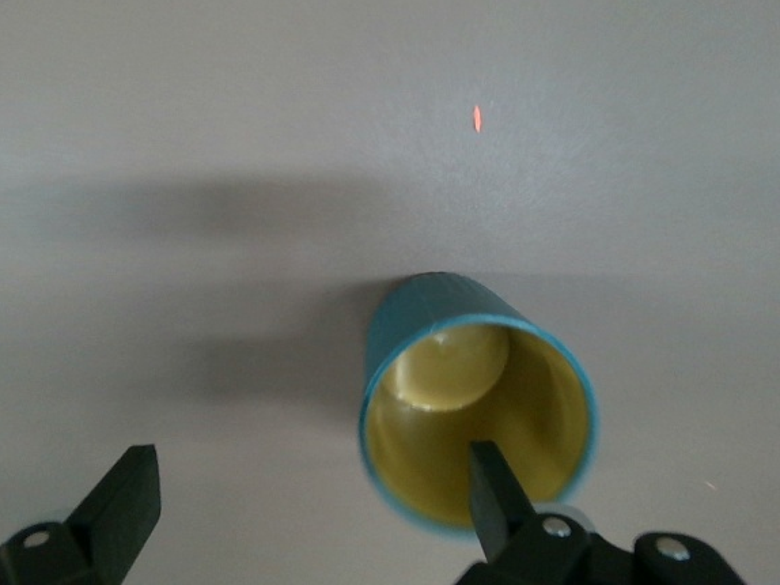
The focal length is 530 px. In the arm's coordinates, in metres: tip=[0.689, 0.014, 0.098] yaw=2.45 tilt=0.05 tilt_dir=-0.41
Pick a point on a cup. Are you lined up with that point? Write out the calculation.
Cup: pixel (461, 370)
Where the gripper would land: (334, 353)
Offset right in the picture ≈ 0.063 m
Offset up in the picture ≈ -0.007 m
Picture right, in the arm's axes = (cos(yaw), sin(yaw)) = (cos(2.45), sin(2.45)) = (-0.770, 0.638)
Picture up, in the arm's axes = (-sin(yaw), cos(yaw)) = (-0.638, -0.770)
Move = offset right × picture right + offset up × picture up = 0.063 × (-0.770, 0.638) + (-0.007) × (-0.638, -0.770) = (-0.044, 0.046) m
Goal = tip + move = (0.689, 0.014) + (-0.044, 0.046) = (0.645, 0.060) m
Distance to move = √((-0.044)² + 0.046²) = 0.064 m
Lined up (within 0.02 m)? 0.064 ≥ 0.02, so no
